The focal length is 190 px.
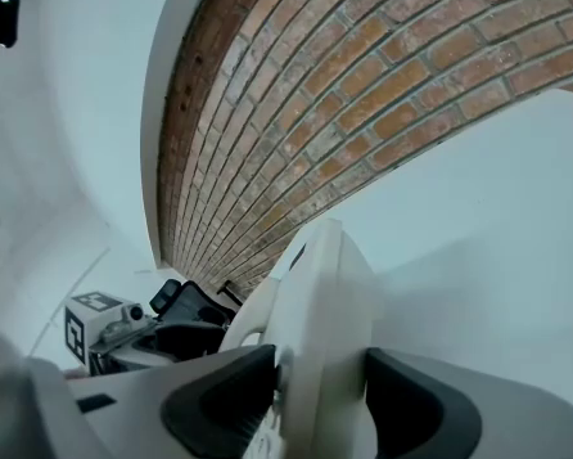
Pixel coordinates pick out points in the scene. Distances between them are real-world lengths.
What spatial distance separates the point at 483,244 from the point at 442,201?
10.9 centimetres

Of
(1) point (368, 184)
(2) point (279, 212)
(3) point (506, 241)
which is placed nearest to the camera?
(3) point (506, 241)

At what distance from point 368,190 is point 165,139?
0.881 m

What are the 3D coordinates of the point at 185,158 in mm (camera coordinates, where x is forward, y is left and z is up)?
(825, 445, 312)

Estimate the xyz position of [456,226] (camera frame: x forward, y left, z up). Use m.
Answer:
(0.186, -0.209, 0.010)

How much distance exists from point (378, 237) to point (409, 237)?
0.066 m

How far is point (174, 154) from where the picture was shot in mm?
851

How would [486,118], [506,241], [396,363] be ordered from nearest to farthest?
1. [396,363]
2. [506,241]
3. [486,118]

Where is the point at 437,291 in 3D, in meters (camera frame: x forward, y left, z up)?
(0.164, -0.163, -0.065)

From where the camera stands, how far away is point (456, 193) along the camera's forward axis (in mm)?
215

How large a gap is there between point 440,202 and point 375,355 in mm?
267

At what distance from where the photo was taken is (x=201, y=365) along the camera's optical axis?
6.2 cm

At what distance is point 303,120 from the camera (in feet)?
1.561

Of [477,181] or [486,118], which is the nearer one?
[477,181]

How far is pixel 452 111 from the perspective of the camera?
278 millimetres

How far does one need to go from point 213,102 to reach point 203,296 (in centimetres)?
162.8

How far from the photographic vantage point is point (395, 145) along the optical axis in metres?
0.392

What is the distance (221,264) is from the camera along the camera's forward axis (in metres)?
1.399

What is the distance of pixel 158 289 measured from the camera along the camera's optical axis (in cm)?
231.2

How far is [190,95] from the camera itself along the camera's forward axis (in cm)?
59.6

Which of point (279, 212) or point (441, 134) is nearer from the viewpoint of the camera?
point (441, 134)

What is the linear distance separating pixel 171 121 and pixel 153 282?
2.323m

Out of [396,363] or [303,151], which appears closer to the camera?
[396,363]
